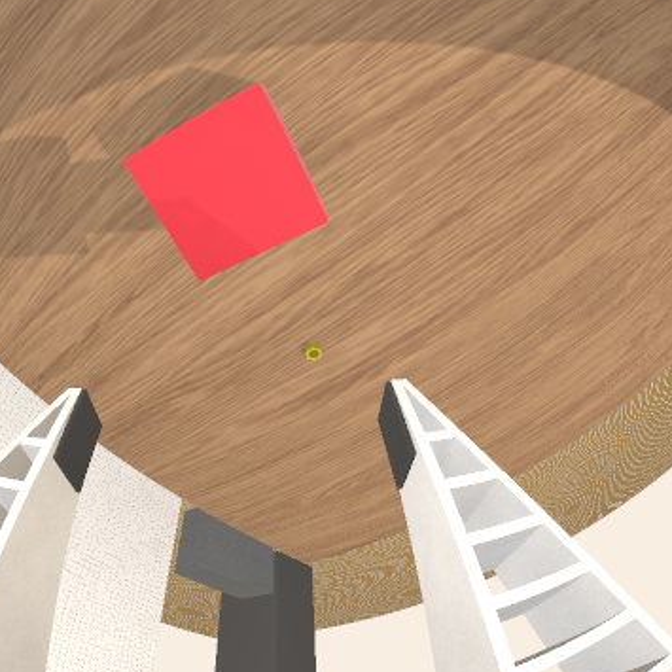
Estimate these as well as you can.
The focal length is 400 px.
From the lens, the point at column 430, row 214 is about 20.9cm away.
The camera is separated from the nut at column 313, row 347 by 24.5cm.
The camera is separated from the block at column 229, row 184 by 13.1cm.
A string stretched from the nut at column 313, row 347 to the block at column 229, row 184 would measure 13.1cm.
